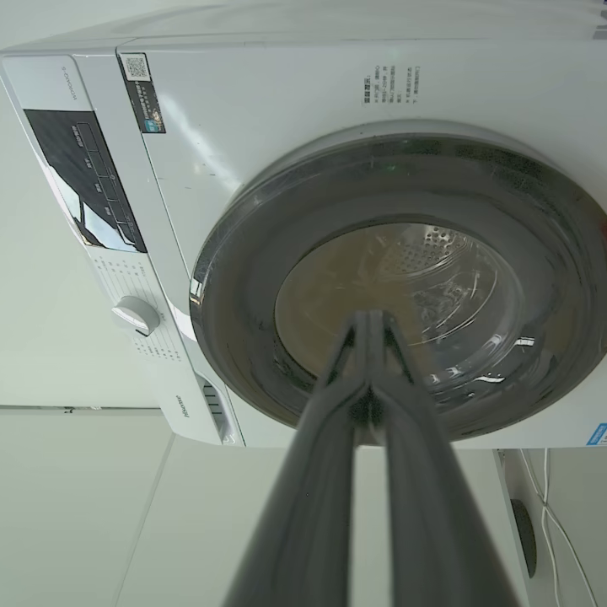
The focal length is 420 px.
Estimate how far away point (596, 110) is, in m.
0.364
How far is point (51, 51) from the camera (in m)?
0.355
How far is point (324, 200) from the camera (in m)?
0.371
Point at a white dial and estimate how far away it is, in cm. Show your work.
Pixel: (136, 317)
Endpoints: (117, 304), (154, 329)
Span in pixels = √((154 - 117)² + (329 - 304)²) = 45 px
True span ≈ 5.4 cm
Depth = focal length · true span / span in pixels = 420 · 5.4 / 45 = 50.4 cm
